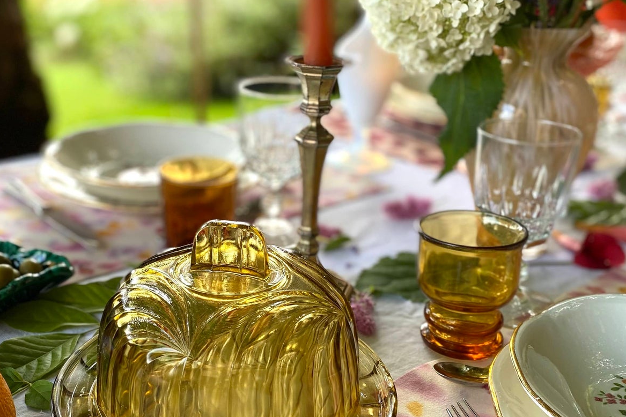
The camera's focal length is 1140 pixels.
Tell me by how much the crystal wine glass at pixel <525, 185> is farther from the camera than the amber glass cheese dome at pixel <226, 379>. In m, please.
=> 0.247 m
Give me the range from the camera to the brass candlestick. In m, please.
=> 0.809 m
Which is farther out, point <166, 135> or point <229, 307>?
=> point <166, 135>
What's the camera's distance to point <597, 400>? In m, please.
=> 0.699 m
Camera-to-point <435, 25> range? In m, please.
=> 0.798 m
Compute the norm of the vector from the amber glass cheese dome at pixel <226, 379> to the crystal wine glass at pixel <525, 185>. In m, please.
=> 0.352 m
